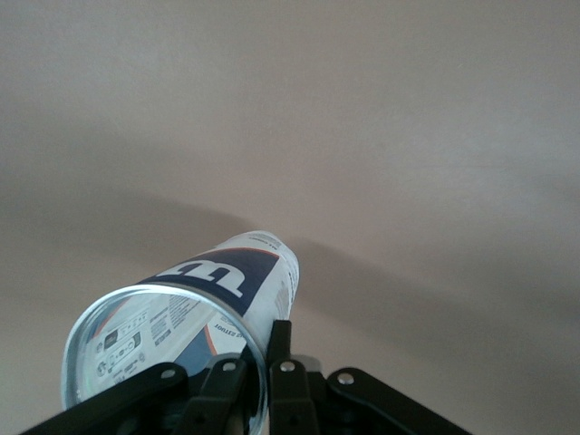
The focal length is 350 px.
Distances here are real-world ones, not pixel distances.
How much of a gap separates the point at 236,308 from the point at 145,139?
311 mm

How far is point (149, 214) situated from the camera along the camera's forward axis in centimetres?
39.8

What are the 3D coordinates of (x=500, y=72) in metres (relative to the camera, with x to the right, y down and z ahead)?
(0.211, -0.152, 0.354)

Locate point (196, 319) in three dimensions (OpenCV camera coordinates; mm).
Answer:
(-61, 62, 223)

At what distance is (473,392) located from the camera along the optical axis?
0.423m

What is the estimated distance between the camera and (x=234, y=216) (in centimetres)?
39.4

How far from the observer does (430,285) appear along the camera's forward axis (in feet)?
1.309

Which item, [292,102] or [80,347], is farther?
[292,102]

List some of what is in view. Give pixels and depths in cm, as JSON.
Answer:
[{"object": "tennis can", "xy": [218, 298], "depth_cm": 13.2}]

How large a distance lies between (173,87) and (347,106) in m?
0.185

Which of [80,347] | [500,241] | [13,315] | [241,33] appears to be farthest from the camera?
[13,315]

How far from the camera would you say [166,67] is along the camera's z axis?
1.203 ft

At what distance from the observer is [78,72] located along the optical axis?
37.2 centimetres

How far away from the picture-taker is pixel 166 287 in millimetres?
135

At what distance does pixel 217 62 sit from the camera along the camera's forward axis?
364mm

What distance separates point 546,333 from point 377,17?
39.8cm

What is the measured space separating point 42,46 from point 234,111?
0.214m

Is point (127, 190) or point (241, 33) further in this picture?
point (127, 190)
